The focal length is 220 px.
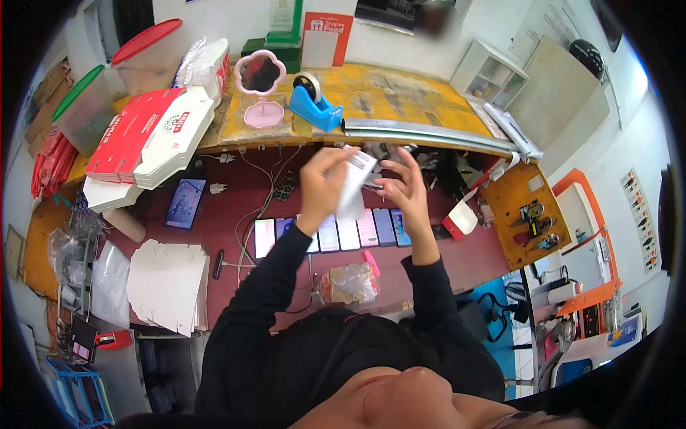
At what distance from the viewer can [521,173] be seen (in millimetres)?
803

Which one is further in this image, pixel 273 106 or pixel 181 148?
pixel 273 106

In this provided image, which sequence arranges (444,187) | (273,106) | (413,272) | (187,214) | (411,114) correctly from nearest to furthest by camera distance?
1. (413,272)
2. (273,106)
3. (411,114)
4. (187,214)
5. (444,187)

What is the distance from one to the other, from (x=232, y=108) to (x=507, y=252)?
1.349 meters

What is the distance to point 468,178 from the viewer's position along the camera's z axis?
1.001 metres

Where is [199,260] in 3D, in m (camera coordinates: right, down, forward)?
(-0.472, 0.136, 0.616)

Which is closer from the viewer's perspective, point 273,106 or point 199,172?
point 273,106

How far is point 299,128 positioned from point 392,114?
269 mm

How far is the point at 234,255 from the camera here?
0.724 metres

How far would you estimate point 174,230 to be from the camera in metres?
0.721

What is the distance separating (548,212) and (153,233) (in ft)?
5.749

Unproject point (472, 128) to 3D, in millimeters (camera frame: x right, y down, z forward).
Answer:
(484, -334, 648)

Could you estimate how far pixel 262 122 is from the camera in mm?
469

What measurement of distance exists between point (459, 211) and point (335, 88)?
0.753 m

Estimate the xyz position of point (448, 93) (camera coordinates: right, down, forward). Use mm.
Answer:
(444, -518, 719)

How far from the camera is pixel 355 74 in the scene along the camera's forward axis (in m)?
0.637

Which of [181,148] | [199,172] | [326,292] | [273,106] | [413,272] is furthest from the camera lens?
[199,172]

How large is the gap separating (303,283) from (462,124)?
0.794 metres

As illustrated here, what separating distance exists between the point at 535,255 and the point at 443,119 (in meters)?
0.819

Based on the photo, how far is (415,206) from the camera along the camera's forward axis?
0.357m

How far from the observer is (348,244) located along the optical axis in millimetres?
831

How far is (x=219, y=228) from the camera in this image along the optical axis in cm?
75.6

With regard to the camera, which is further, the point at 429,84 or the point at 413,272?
the point at 429,84
